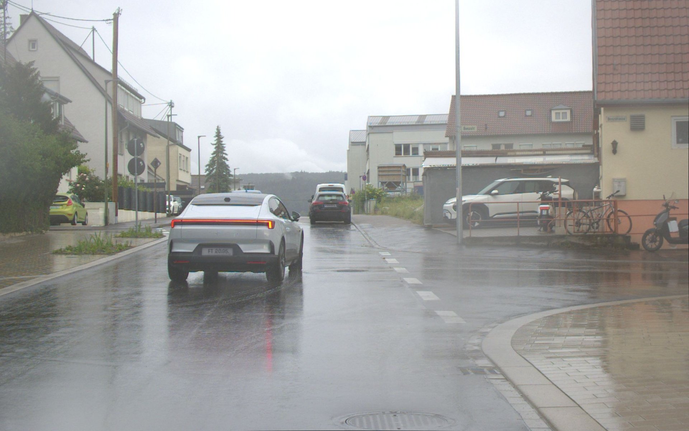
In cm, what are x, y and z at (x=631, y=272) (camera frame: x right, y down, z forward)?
(759, 160, 3231)

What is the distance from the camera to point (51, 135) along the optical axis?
39280 mm

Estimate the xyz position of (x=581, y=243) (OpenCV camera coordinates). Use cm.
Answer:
(612, 82, 3145)

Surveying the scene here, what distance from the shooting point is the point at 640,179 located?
3239 cm

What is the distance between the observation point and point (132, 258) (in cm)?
2877

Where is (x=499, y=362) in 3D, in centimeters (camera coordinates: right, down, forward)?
(142, 135, 1105)

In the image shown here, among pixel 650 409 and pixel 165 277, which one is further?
pixel 165 277

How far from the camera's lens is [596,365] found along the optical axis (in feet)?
35.4

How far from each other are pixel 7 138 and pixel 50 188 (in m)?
6.95

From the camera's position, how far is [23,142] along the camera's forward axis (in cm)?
3306

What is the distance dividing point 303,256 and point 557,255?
13.3 meters

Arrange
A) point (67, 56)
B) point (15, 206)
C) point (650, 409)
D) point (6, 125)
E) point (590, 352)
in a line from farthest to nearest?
point (67, 56)
point (15, 206)
point (6, 125)
point (590, 352)
point (650, 409)

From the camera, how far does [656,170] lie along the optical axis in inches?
1273

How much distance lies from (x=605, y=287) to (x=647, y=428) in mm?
24295

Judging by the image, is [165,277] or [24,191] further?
[24,191]

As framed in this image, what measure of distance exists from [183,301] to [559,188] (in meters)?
21.0

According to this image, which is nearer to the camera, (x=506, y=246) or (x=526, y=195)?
(x=506, y=246)

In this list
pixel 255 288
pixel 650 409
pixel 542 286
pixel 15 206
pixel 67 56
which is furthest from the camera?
pixel 67 56

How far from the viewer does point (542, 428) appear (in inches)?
314

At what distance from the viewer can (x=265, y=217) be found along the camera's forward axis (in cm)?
2053

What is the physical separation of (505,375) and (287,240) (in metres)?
10.7

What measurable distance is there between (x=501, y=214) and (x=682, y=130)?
788 cm

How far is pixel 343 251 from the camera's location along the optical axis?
5381 cm
